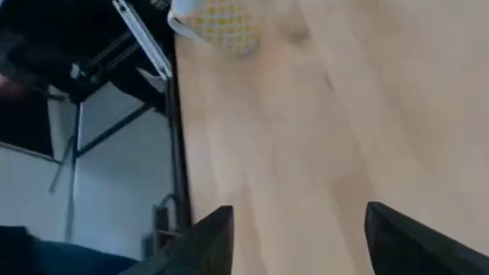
<question>how far left or right do the fingers have to go to be in line with the cream-yellow mug located at (210,17)
Answer in cm. Use a full sentence.</question>
<answer>Seen from the wrist camera, the cream-yellow mug located at (210,17) is offset from the fingertips by 8.9 cm to the left.</answer>
<question>Along the tool's pointing axis, how far past the tip is the cream-yellow mug located at (210,17) in cm? Use a full sentence.</question>
<answer>Along the tool axis, the cream-yellow mug located at (210,17) sits beyond the tool tip by 36.2 cm.</answer>
